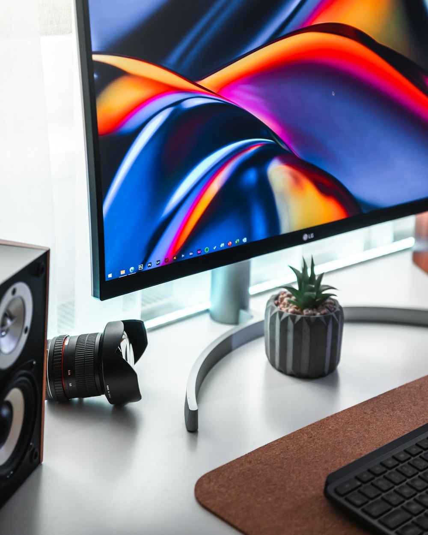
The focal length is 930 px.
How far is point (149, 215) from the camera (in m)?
1.00
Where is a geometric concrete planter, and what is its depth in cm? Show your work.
Pixel: (303, 341)
Endpoints: (264, 331), (339, 351)
Apparent size = sqrt((339 - 264)**2 + (351 - 331)**2) = 78 px
True size ~ 9.3 cm
Distance = focal length * true size / apparent size = 930 * 9.3 / 78 = 110.9 cm
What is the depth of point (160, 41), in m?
0.96
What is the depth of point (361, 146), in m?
1.17
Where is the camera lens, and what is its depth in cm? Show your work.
Pixel: (96, 364)
Endpoints: (46, 381), (146, 346)
Apparent size = sqrt((146 - 46)**2 + (381 - 346)**2) = 106 px
True size ~ 11.9 cm
Distance = focal length * true size / apparent size = 930 * 11.9 / 106 = 104.4 cm
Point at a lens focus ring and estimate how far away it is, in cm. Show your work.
Pixel: (85, 365)
Endpoints: (85, 334), (86, 397)
Apparent size = sqrt((86 - 85)**2 + (397 - 334)**2) = 63 px
True size ~ 7.0 cm
Distance = focal length * true size / apparent size = 930 * 7.0 / 63 = 103.3 cm
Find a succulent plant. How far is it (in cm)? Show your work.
Pixel: (308, 288)
Endpoints: (303, 258), (312, 308)
Apparent size = sqrt((312 - 303)**2 + (308 - 258)**2) = 51 px
True size ~ 6.1 cm
Distance = focal length * true size / apparent size = 930 * 6.1 / 51 = 111.2 cm
